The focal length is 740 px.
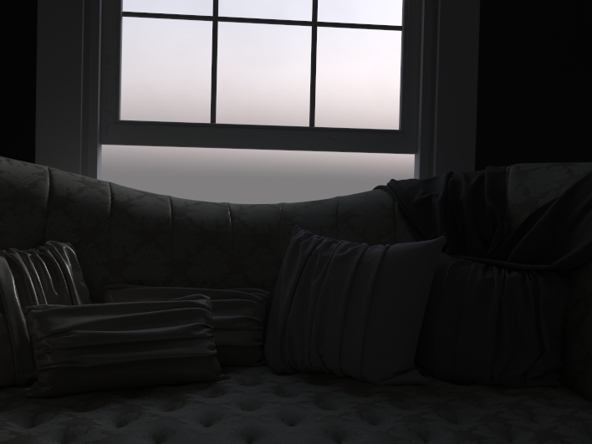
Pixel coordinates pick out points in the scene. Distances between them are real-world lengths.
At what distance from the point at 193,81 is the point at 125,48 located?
0.32m

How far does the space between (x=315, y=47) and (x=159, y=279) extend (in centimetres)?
129

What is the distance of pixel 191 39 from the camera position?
10.4ft

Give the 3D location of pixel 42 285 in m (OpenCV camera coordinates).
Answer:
(-0.76, 0.19, 2.27)

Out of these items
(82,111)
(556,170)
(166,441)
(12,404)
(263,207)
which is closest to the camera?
(166,441)

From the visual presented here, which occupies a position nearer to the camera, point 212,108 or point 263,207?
point 263,207

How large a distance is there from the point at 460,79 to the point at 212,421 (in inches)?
75.9

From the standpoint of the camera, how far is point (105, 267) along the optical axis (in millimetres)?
2507

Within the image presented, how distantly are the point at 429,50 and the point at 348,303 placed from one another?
1422 millimetres

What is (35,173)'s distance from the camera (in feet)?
8.43

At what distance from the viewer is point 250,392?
207cm

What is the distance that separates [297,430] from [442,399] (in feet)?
1.54

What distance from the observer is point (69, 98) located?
3.04 m

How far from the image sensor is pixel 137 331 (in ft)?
6.85

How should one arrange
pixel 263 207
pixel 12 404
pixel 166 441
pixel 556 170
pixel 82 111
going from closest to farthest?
1. pixel 166 441
2. pixel 12 404
3. pixel 556 170
4. pixel 263 207
5. pixel 82 111

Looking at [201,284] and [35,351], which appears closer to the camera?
[35,351]

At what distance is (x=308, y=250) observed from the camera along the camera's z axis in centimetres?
241

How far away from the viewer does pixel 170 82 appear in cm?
318

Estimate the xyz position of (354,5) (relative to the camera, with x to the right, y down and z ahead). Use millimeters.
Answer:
(259, -950, 3220)

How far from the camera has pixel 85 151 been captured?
3.11m

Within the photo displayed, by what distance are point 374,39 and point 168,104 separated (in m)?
0.94

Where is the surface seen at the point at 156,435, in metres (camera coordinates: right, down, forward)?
(-0.33, 0.50, 1.77)

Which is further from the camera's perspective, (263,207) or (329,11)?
(329,11)
